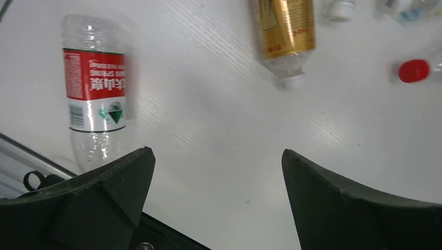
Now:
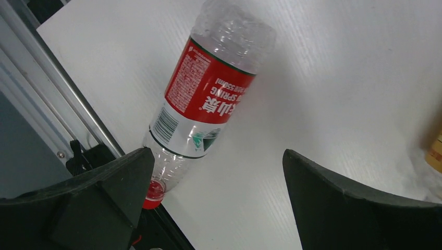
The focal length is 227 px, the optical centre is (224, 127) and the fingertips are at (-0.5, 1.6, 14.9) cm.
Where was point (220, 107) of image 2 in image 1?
[105, 83]
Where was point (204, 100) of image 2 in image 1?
[90, 82]
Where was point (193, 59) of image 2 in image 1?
[69, 59]
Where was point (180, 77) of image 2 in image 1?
[68, 76]
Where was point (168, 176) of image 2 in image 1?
[105, 152]
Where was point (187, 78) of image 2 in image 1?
[72, 73]
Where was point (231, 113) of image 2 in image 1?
[120, 87]
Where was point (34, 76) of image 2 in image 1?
out of view
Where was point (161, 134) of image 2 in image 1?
[77, 123]
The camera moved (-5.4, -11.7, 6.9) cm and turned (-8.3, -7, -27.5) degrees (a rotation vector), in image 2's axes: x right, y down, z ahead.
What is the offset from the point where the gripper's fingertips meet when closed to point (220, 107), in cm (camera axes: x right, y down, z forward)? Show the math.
In image 1: (105, 83)
Lens distortion: small
With the camera's turn undone = (105, 83) rotated by (8.3, 7, 27.5) degrees = (173, 7)
Disparity in y = 7 − 107 = -100 px
Pixels from centre = 7 − 127 = -120 px
Depth = (focal length × move down − pixels from centre × move ahead) ÷ disparity = (227 × (-11.7) − (-120) × 6.9) ÷ (-100) = (-2655.9 − (-828)) ÷ (-100) = -1827.9 ÷ (-100) = 18.3 cm
Right of the camera = (x − centre x) × depth ÷ focal length = (220 − 224) × 18.3 ÷ 227 = -0.3 cm
Down from the camera = (y − centre y) × depth ÷ focal length = (107 − 127) × 18.3 ÷ 227 = -1.6 cm
Offset = (right, down, depth) − fingertips = (-0.3, -1.6, 18.3) − (-0.5, 1.6, 14.9) = (0.2, -3.2, 3.4) cm
Between the fingers? no
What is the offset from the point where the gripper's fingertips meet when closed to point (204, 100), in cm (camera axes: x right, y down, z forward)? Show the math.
In image 1: (90, 82)
Lens distortion: small
With the camera's turn undone = (90, 82) rotated by (8.3, 7, 27.5) degrees = (160, 0)
Disparity in y = 0 − 100 = -100 px
Pixels from centre = 0 − 127 = -127 px
Depth = (focal length × move down − pixels from centre × move ahead) ÷ disparity = (227 × (-11.7) − (-127) × 6.9) ÷ (-100) = (-2655.9 − (-876.3)) ÷ (-100) = -1779.6 ÷ (-100) = 17.8 cm
Right of the camera = (x − centre x) × depth ÷ focal length = (204 − 224) × 17.8 ÷ 227 = -1.6 cm
Down from the camera = (y − centre y) × depth ÷ focal length = (100 − 127) × 17.8 ÷ 227 = -2.1 cm
Offset = (right, down, depth) − fingertips = (-1.6, -2.1, 17.8) − (-0.5, 1.6, 14.9) = (-1.1, -3.7, 2.9) cm
Between the fingers? no
